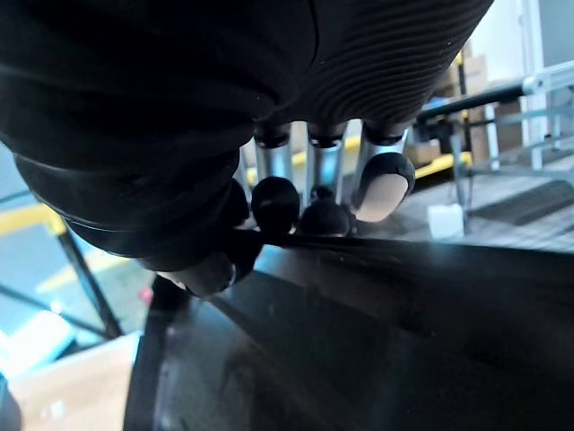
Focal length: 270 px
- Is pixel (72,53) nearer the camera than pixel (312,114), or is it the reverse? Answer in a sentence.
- For pixel (72,53) versus pixel (312,114), closer to the camera is pixel (72,53).
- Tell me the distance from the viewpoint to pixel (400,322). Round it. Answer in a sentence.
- The camera is separated from pixel (400,322) by 8 cm.
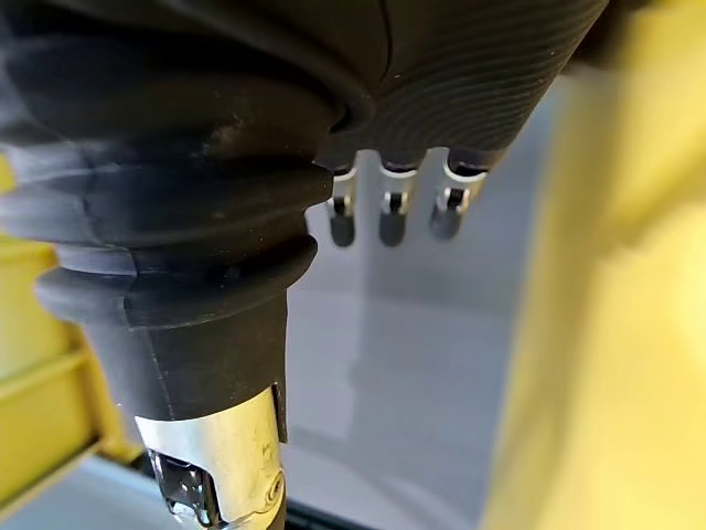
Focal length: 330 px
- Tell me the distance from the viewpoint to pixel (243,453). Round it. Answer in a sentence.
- The camera is separated from pixel (243,453) by 8 cm.
